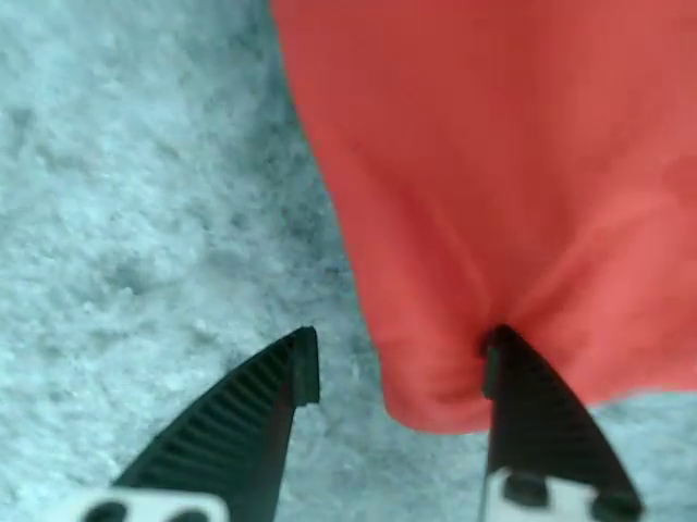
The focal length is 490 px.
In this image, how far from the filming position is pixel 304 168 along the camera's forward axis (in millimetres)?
121

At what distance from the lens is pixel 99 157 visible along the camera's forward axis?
0.119m

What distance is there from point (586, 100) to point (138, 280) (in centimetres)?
12.1

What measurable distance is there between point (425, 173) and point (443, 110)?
0.014m

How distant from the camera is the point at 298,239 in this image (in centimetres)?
13.1

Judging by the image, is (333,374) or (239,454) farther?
(333,374)

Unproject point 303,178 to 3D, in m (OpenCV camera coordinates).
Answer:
(-0.011, -0.021, 0.122)

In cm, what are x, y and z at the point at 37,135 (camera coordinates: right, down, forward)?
(-7.3, -3.0, 11.6)

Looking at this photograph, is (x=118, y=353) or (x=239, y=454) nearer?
(x=239, y=454)

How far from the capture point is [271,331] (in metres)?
0.147

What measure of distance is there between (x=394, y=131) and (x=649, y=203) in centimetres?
6.6

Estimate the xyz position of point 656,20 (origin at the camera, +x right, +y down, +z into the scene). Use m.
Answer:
(0.065, -0.051, 0.103)

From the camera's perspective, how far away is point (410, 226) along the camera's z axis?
0.381 ft

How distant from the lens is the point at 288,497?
190 millimetres

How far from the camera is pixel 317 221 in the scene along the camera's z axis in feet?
0.421

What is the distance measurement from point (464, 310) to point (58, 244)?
108mm

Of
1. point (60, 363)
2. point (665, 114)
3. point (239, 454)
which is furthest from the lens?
point (60, 363)

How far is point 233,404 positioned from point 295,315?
0.154ft

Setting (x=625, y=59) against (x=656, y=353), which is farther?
(x=656, y=353)

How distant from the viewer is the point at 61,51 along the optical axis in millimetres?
106

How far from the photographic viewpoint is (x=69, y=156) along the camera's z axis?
0.118 metres

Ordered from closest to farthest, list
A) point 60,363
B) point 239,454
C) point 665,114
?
point 239,454 → point 665,114 → point 60,363

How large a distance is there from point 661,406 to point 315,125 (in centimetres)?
15.1
